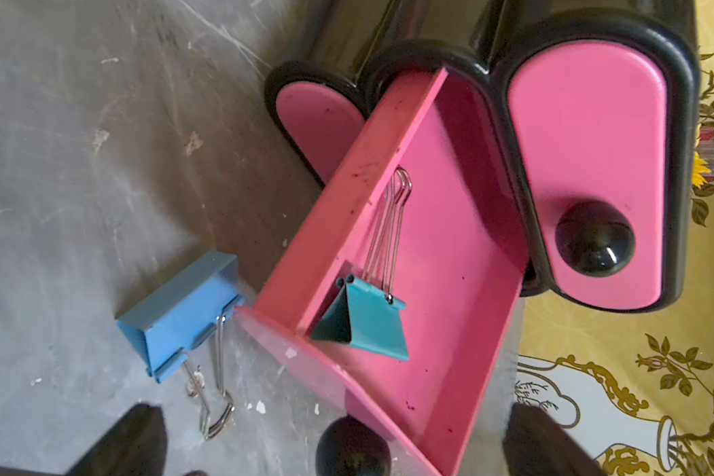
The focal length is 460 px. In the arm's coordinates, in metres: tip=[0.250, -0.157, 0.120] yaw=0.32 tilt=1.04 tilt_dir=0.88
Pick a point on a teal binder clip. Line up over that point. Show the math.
Teal binder clip: pixel (359, 322)
Spot straight below the gripper: (59, 328)
Gap right in the image ≈ 0.078 m
Gap up in the image ≈ -0.005 m
Image right, in the arm's axes = (cos(yaw), sin(yaw)) = (cos(0.32), sin(0.32)) = (0.949, 0.315)
Image up, in the arm's axes = (-sin(yaw), cos(yaw)) = (-0.315, 0.949)
Move = gap right · image right + gap up · image up = 0.078 · (0.949, 0.315) + (-0.005) · (-0.315, 0.949) = (0.076, 0.020) m
Target = tip + move = (0.250, -0.157) + (0.076, 0.020) = (0.326, -0.137) m
Length of the move = √(0.076² + 0.020²) = 0.079 m
Lined up to begin with (within 0.02 m)? 0.079 ≥ 0.02, so no
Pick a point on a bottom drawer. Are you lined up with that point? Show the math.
Bottom drawer: pixel (463, 254)
Spot straight below the gripper: (59, 328)
Gap right in the image ≈ 0.194 m
Gap up in the image ≈ 0.005 m
Image right, in the arm's axes = (cos(yaw), sin(yaw)) = (cos(0.32), sin(0.32)) = (0.949, 0.315)
Image up, in the arm's axes = (-sin(yaw), cos(yaw)) = (-0.315, 0.949)
Move = gap right · image right + gap up · image up = 0.194 · (0.949, 0.315) + 0.005 · (-0.315, 0.949) = (0.183, 0.066) m
Target = tip + move = (0.250, -0.157) + (0.183, 0.066) = (0.433, -0.091) m
Length of the move = √(0.183² + 0.066²) = 0.195 m
Lined up (within 0.02 m)? 0.195 ≥ 0.02, so no
